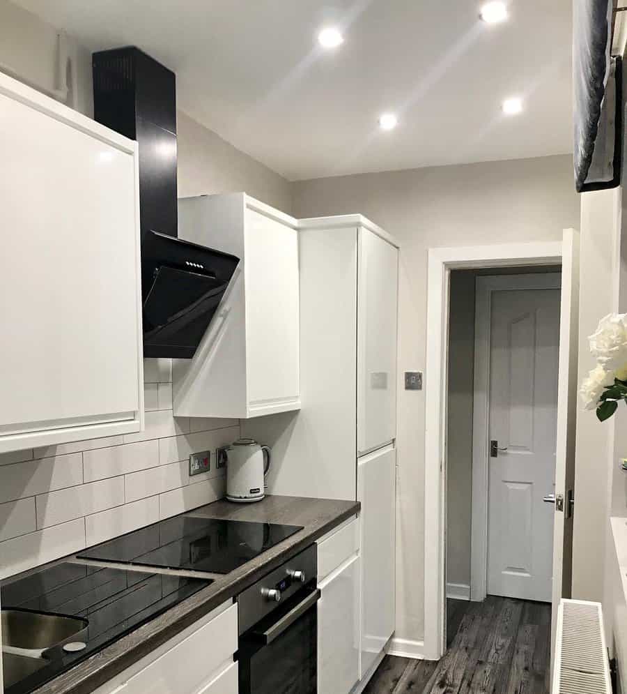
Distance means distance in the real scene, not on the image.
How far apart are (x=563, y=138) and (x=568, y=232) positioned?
435 millimetres

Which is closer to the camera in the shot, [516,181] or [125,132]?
[125,132]

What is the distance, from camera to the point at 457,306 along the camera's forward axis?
14.5 ft

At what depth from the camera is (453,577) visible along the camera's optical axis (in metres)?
4.40

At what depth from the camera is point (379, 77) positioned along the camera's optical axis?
2281 millimetres

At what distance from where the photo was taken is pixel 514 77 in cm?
226

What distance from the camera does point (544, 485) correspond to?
424 cm

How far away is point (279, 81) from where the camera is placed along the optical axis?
2309mm

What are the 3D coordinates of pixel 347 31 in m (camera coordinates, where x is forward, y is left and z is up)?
(1.94, -0.10, 0.93)

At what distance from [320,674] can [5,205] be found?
1989 millimetres

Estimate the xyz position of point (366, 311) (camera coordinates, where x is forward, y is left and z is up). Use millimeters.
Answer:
(2955, -240, 160)

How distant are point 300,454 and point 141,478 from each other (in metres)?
0.83

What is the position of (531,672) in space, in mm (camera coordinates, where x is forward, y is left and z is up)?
(3320, -1103, -1645)

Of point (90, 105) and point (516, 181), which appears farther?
point (516, 181)

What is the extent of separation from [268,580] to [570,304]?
1.72m

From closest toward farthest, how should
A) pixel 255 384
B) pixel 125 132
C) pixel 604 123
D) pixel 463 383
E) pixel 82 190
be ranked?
pixel 604 123, pixel 82 190, pixel 125 132, pixel 255 384, pixel 463 383

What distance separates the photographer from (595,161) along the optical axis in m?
1.46

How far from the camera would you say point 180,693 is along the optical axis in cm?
163

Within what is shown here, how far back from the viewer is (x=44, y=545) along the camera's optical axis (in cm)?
196

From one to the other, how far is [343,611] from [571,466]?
114 cm

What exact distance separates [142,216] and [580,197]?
6.54 ft

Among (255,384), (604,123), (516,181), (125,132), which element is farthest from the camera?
(516,181)

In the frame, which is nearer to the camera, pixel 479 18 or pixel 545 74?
pixel 479 18
